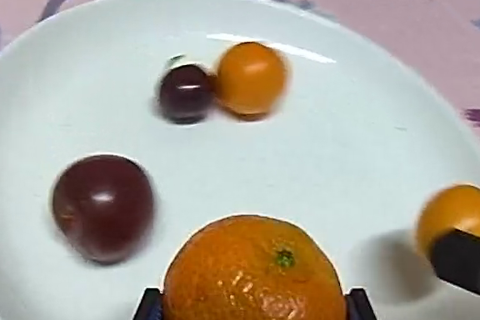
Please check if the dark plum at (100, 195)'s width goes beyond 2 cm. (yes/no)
yes
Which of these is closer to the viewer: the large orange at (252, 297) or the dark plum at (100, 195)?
large orange
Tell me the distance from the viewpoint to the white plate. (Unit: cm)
28.1
